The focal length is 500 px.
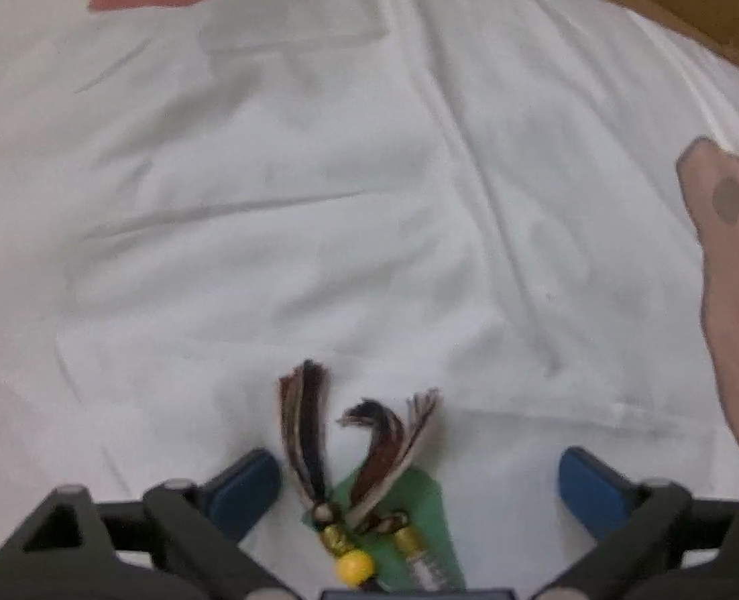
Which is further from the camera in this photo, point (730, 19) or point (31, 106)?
point (730, 19)

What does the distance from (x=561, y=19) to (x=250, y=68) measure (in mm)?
164

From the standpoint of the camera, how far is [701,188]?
191mm

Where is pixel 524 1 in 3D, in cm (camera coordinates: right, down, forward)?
(7.8, -16.4, 22.2)

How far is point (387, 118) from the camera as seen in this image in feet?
0.61

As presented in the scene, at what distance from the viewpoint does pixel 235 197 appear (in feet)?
0.56

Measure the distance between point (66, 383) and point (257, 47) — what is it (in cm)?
14.8

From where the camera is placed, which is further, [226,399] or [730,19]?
[730,19]

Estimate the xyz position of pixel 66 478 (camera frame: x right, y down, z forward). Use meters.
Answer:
(-0.104, 0.057, 0.135)

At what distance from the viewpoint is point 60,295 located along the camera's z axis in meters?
0.15

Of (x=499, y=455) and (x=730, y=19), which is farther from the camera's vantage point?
(x=730, y=19)

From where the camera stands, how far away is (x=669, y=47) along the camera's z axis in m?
0.23

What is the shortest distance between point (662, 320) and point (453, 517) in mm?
111

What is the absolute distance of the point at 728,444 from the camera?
15.6 centimetres

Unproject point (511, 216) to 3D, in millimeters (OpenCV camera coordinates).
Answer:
(53, -32, 179)

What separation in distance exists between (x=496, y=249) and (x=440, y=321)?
3.5 cm

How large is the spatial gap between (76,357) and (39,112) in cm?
10.2

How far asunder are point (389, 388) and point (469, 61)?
0.485 feet

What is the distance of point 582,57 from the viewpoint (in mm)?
211

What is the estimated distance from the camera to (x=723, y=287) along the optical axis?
175 mm

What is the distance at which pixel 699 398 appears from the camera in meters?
0.16
